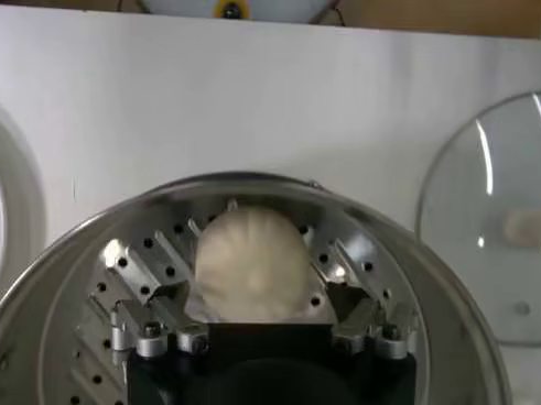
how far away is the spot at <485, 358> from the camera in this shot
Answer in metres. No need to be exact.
Looks like 0.23 metres.
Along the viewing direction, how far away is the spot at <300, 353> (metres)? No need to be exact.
Close to 0.15 metres.
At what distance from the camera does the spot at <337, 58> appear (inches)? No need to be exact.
15 inches or so.
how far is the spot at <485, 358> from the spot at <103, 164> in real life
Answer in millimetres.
Around 365 millimetres.
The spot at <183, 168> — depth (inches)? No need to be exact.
The depth is 15 inches.
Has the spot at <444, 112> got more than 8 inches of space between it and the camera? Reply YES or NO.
YES.
